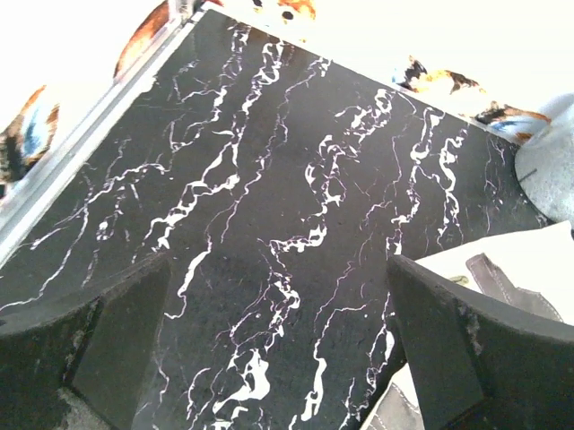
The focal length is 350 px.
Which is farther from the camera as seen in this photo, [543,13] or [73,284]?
[543,13]

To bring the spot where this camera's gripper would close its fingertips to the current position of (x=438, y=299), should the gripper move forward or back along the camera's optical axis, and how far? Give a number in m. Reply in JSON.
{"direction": "back", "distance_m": 0.047}

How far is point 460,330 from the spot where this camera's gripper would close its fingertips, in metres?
0.077

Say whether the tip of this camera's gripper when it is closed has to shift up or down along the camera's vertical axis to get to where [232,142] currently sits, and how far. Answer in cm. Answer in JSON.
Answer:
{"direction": "up", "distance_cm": 10.4}

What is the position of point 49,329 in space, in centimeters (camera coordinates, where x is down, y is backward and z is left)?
(2.3, -7.3, 4.9)

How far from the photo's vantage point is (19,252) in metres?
0.303

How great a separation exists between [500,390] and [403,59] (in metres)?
0.509

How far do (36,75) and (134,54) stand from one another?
0.515 feet

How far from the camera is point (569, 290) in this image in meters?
0.385

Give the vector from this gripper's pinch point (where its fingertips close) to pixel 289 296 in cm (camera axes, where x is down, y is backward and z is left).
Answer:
(5.5, -18.6, -0.9)

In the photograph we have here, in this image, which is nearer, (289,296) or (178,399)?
(178,399)

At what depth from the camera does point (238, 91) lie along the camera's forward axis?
16.98 inches

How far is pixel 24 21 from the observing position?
0.981ft

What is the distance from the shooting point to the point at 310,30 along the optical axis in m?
0.504

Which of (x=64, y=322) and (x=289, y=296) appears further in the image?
(x=289, y=296)

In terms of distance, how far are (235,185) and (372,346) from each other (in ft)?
0.689

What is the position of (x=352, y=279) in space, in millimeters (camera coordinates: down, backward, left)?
(62, -355, -72)

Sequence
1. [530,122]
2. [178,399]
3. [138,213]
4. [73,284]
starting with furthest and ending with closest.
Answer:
[530,122], [138,213], [73,284], [178,399]

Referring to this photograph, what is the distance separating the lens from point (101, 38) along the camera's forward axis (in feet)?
1.314

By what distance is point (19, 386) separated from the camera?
6.5 cm

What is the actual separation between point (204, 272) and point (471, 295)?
0.867 ft

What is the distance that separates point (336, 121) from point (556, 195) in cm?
28.1

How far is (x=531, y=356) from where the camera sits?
0.210ft

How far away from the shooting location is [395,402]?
29.9 centimetres

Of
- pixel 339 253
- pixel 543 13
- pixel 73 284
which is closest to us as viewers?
pixel 73 284

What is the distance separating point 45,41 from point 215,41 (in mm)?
202

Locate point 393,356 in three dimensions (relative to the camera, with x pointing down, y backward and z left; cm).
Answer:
(13.1, -33.0, -10.7)
